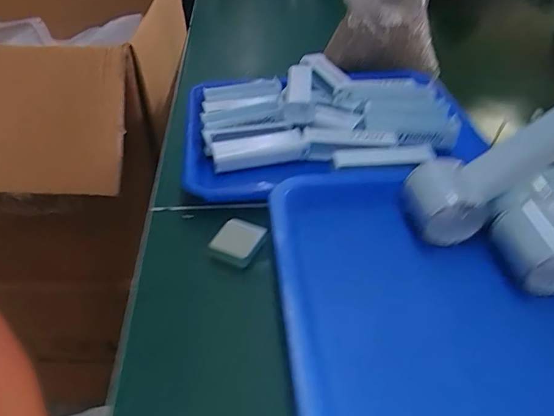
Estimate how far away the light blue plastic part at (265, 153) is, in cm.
50.5
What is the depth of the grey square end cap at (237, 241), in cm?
41.3
